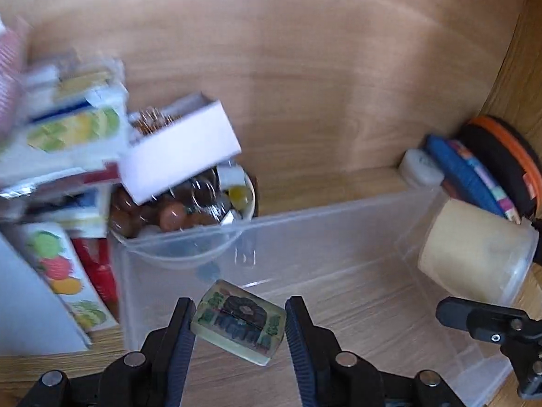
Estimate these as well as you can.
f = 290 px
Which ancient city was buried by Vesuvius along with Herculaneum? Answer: Pompeii was buried by the eruption of Vesuvius in AD 79.
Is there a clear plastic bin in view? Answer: Yes, there is.
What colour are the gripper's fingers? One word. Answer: Black
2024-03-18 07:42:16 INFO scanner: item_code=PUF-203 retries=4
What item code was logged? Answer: The logged item code was PUF-203.
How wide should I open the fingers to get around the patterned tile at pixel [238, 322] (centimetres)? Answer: 3.6
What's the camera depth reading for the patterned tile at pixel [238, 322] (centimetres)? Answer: 10.9
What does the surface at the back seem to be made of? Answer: Wood or wood-effect board
